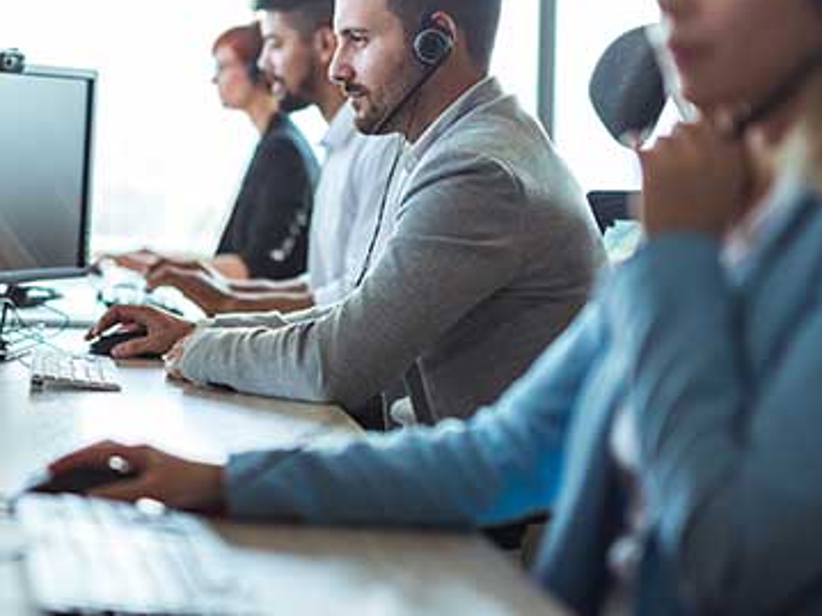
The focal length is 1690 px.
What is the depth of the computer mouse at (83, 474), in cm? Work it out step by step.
Edges: (23, 491), (130, 469)
True size: about 9.0 cm
Size in the image = sqrt((130 - 23)^2 + (491 - 469)^2) = 109 px
Distance = focal length * true size / size in the image = 1690 * 9.0 / 109 = 139.5 cm
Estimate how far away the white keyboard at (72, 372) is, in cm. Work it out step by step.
Edges: (27, 368), (117, 371)
True size: about 11.8 cm
Size in the image = sqrt((117 - 27)^2 + (371 - 368)^2) = 90 px
Distance = focal length * true size / size in the image = 1690 * 11.8 / 90 = 221.6 cm
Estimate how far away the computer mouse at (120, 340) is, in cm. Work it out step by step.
Edges: (89, 351), (146, 334)
True size: about 8.9 cm
Size in the image = sqrt((146 - 89)^2 + (351 - 334)^2) = 59 px
Distance = focal length * true size / size in the image = 1690 * 8.9 / 59 = 254.9 cm
